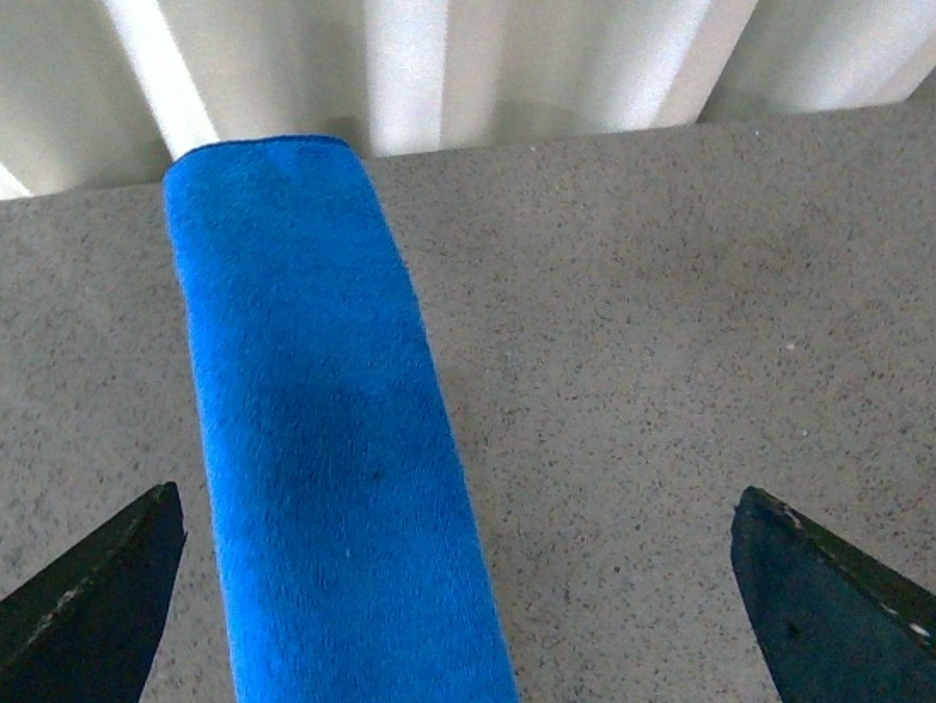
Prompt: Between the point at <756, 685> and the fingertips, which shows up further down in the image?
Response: the point at <756, 685>

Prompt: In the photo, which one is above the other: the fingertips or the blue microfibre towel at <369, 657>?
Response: the fingertips

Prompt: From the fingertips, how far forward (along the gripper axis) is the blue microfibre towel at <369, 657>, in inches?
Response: 2.2

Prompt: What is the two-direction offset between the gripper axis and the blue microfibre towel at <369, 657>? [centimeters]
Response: left 1.5 / down 10.7

